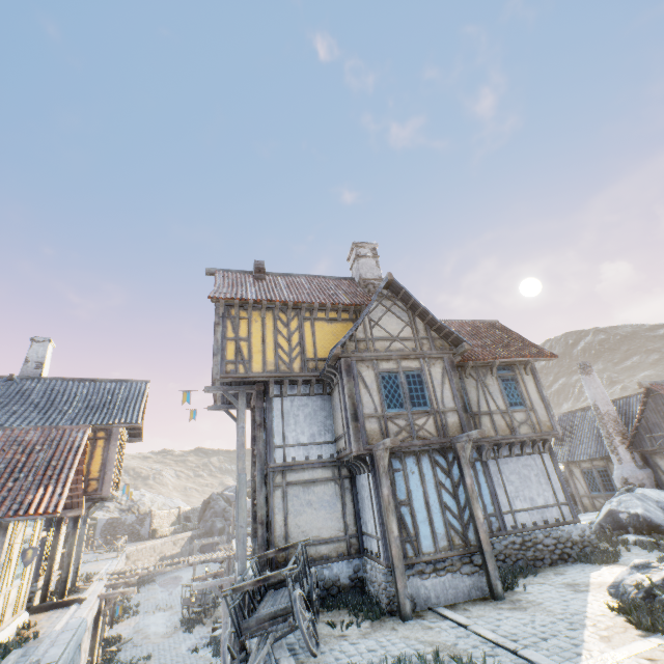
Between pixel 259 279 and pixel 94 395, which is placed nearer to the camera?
pixel 259 279

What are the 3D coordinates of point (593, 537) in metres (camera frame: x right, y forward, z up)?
(9.19, 11.65, -7.23)

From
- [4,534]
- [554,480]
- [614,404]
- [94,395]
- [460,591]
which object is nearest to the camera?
[460,591]

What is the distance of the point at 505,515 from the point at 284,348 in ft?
32.3

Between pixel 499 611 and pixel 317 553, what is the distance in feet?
16.9

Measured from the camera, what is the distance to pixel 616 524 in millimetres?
13570

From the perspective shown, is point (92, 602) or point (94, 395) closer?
point (92, 602)

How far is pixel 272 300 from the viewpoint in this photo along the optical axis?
42.3ft

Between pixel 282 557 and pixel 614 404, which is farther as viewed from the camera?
pixel 614 404

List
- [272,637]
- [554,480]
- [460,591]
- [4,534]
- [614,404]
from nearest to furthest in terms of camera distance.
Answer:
[272,637]
[460,591]
[4,534]
[554,480]
[614,404]

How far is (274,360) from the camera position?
12297 mm

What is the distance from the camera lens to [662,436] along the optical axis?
1576 centimetres

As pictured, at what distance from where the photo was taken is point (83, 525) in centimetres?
1669

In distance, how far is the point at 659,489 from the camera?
15.9 metres

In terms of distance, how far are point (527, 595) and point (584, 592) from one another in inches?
52.6

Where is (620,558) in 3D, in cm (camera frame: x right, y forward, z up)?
(942, 1082, -739)

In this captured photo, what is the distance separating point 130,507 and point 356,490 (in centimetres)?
4953

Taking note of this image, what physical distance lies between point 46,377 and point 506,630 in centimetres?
2186

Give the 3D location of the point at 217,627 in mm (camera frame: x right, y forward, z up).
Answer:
(-6162, 17844, -15864)

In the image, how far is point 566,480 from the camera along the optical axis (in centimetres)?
2280

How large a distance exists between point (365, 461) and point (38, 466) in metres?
10.8

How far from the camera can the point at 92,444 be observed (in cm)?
1553

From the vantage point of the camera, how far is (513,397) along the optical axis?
13078 mm
